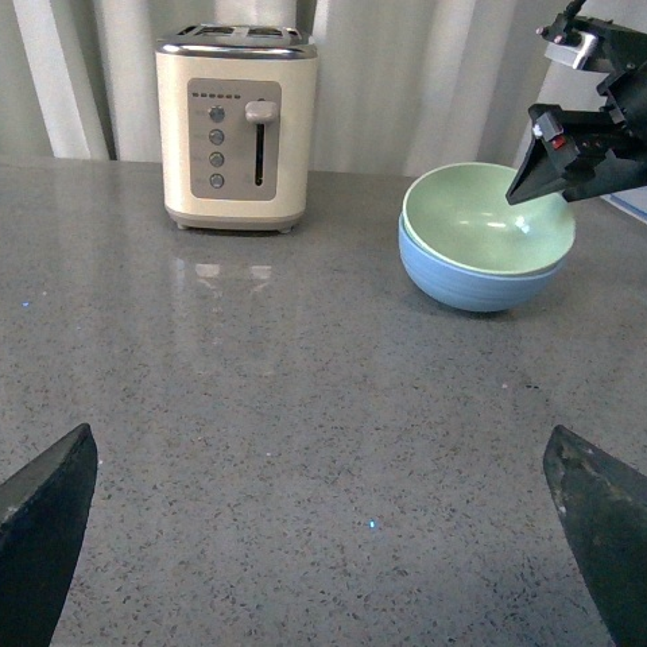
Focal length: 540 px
**Question:** You're looking through the wrist camera. How would you move to aim straight at the cream toaster in cm?
**Answer:** Move the gripper 3.4 centimeters to the left and 1.9 centimeters up.

**Question:** How far does the hand need to go straight ahead to be even with the cream toaster in cm?
**Answer:** 44.4 centimeters or so.

**Question:** Which way must you shift to be aligned with the green bowl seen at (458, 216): left or right?
**Answer:** Right, as far as I can tell.

**Question:** How deep is the green bowl relative to the fingertips, in the gripper's pointing direction in cm?
**Answer:** Roughly 40.1 centimeters ahead of the tips.

